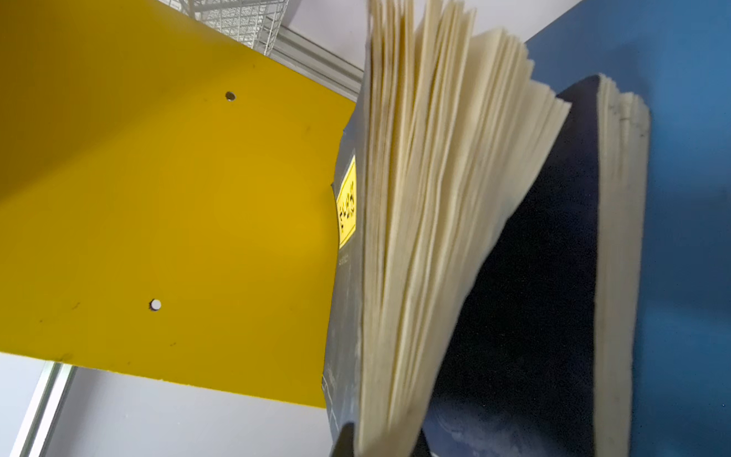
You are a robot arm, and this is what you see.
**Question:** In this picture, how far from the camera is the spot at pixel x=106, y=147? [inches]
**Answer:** 8.5in

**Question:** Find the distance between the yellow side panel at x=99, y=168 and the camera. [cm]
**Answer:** 21.4cm

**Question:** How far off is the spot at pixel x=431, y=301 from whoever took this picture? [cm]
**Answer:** 8.1cm

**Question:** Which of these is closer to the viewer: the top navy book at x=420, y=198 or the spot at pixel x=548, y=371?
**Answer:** the top navy book at x=420, y=198

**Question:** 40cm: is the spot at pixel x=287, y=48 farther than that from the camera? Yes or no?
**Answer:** yes

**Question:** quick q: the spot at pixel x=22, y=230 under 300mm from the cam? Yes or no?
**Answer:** yes

